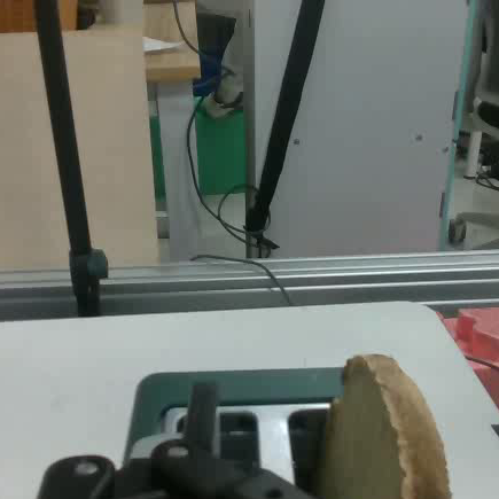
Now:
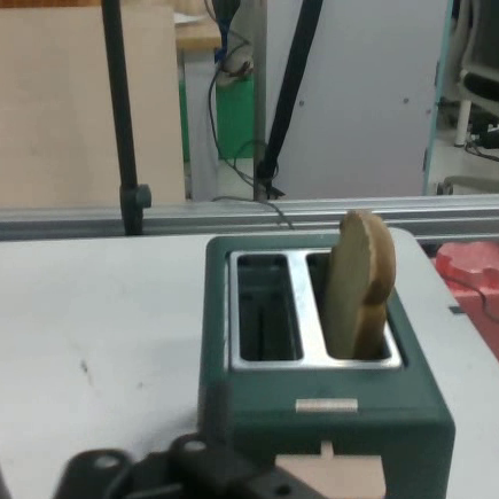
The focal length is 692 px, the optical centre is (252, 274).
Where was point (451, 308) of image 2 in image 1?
[496, 427]
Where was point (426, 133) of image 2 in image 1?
[443, 174]
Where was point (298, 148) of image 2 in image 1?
[294, 193]
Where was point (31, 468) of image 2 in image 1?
out of view
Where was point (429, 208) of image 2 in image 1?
[451, 267]
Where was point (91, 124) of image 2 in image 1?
[44, 170]
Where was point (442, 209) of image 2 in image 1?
[466, 268]
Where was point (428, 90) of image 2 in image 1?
[445, 125]
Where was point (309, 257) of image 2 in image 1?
[292, 418]
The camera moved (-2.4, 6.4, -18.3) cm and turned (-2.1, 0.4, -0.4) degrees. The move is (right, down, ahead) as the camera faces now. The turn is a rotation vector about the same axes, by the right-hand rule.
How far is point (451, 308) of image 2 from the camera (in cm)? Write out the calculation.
Match in image 1: (496, 427)
Lens distortion: small
Without the rotation = (496, 427) rotated by (2.1, -0.4, 0.4) degrees = (488, 402)
Shift in y = 402 - 308 = 94 px
Pixels from centre = 402 - 274 = 128 px
Depth = (focal length * move down - pixels from centre * move ahead) / shift = (692 * 6.4 - 128 * (-18.3)) / 94 = (4428.8 - (-2342.4)) / 94 = 6771.2 / 94 = 72.0 cm
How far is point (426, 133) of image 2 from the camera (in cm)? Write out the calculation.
Match in image 1: (443, 174)
Lens distortion: small
Without the rotation = (443, 174) rotated by (2.1, -0.4, 0.4) degrees = (440, 150)
Shift in y = 150 - 133 = 17 px
Pixels from centre = 150 - 274 = -124 px
Depth = (focal length * move down - pixels from centre * move ahead) / shift = (692 * 6.4 - (-124) * (-18.3)) / 17 = (4428.8 - 2269.2) / 17 = 2159.6 / 17 = 127.0 cm
